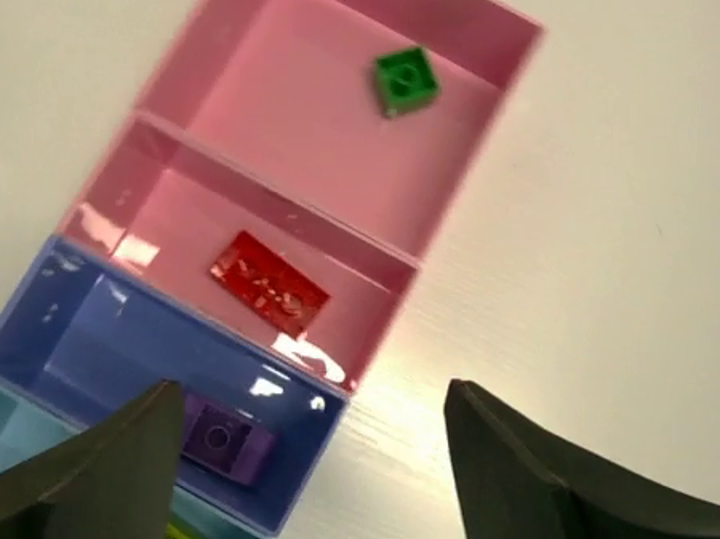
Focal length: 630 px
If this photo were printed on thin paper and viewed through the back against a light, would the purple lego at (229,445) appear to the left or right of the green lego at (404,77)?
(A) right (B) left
(A)
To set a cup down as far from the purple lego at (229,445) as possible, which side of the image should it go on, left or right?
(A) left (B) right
(B)
